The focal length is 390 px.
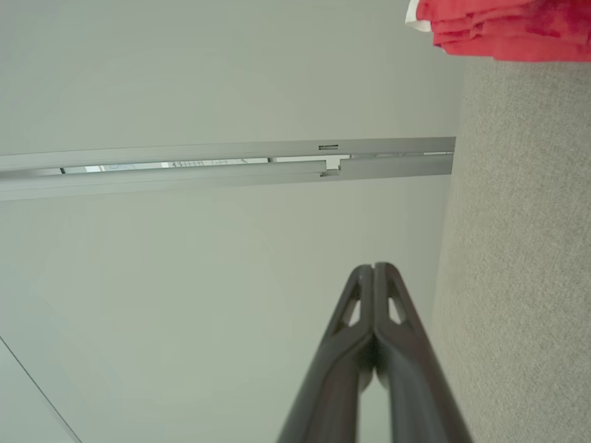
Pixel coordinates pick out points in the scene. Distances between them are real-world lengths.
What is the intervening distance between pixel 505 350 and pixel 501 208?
99 millimetres

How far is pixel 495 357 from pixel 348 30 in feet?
1.531

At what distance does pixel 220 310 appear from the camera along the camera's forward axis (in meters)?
0.672

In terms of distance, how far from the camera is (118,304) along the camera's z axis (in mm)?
681

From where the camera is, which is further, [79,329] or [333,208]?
[79,329]

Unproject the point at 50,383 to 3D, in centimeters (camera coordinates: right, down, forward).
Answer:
(-45.1, 30.3, 77.3)

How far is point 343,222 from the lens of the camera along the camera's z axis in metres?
0.591

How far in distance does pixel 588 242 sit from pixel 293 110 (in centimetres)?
42.4

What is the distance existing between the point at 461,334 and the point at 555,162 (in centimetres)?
20.8

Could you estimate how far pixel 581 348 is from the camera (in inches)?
6.49

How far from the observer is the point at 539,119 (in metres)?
0.199

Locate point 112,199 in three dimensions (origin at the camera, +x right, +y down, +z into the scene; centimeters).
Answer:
(-25.7, -3.0, 60.3)

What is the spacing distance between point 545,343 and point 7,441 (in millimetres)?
1121

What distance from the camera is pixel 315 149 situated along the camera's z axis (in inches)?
21.55

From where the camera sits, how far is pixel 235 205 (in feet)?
1.943

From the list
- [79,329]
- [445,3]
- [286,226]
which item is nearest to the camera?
[445,3]

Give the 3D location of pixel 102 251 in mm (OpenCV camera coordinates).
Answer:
(-290, 47, 642)

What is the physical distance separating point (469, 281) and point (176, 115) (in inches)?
16.73

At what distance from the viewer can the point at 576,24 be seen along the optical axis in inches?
3.94

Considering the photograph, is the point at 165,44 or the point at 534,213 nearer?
the point at 534,213

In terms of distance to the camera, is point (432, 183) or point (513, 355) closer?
point (513, 355)

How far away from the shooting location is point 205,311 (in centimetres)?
67.5

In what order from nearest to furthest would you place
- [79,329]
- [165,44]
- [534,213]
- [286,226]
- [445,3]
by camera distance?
[445,3] < [534,213] < [165,44] < [286,226] < [79,329]
